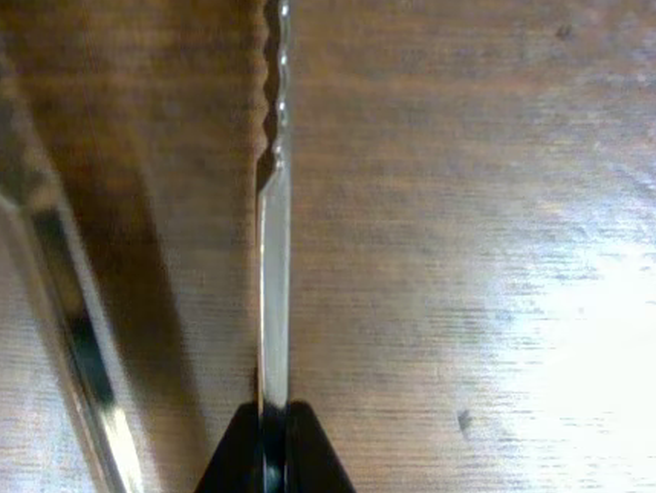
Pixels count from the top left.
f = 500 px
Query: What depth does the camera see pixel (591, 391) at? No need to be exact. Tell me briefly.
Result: Estimated at 103 mm.
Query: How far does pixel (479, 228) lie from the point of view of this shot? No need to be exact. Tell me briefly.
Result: Close to 85 mm.
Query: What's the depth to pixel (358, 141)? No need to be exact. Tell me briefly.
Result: Roughly 76 mm.
